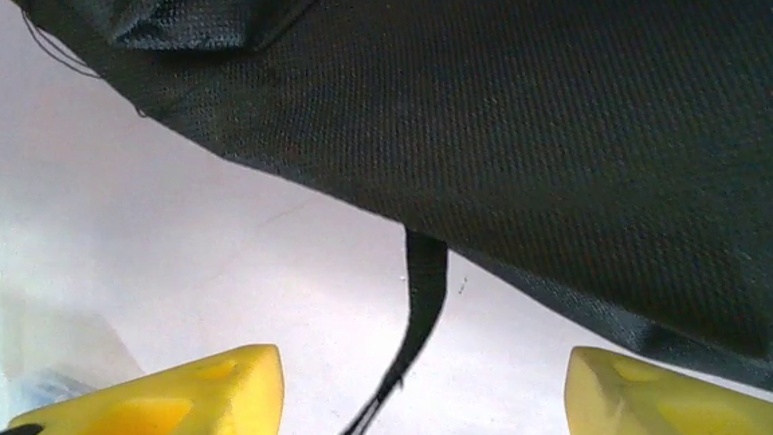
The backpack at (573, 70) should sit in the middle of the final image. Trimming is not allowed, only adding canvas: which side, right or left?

Right.

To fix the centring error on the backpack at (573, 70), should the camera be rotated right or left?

Right.

